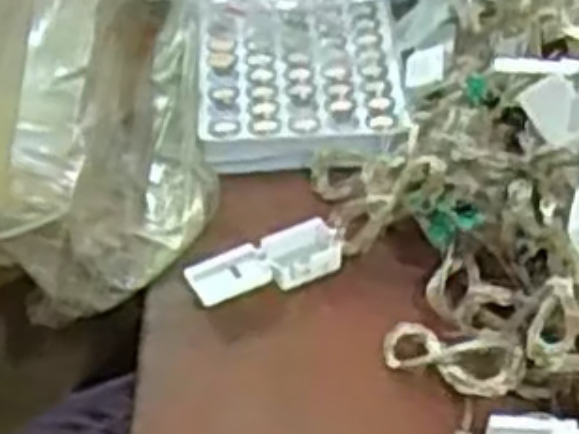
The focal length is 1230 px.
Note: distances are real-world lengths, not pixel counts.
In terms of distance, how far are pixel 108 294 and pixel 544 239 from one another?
0.158 m

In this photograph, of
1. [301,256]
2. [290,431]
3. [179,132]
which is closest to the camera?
[290,431]

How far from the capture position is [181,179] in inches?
19.25

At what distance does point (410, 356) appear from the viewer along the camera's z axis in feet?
1.383

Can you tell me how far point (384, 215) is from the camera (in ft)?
1.492

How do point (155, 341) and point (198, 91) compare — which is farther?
point (198, 91)

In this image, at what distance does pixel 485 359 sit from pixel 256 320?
3.32 inches

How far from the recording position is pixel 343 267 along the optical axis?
455 mm

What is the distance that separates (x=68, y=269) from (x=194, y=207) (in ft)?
0.205

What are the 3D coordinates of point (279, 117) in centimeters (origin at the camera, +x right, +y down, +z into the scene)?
(-0.4, -4.1, 50.9)

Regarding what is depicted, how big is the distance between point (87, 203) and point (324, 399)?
0.122m

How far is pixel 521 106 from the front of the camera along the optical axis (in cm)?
41.1

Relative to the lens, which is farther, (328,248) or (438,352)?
(328,248)

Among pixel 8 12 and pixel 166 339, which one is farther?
pixel 8 12

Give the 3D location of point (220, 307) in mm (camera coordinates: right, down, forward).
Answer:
(-24, 32, 439)

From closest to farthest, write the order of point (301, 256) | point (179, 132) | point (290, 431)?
1. point (290, 431)
2. point (301, 256)
3. point (179, 132)

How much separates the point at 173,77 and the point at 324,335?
155mm

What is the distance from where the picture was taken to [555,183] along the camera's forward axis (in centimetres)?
40.4

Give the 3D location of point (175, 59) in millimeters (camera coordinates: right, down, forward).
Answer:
(-50, -70, 543)

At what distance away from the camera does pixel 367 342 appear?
1.418 feet

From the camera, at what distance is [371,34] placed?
552 mm

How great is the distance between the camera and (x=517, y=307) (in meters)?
0.405

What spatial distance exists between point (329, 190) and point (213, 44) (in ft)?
0.339
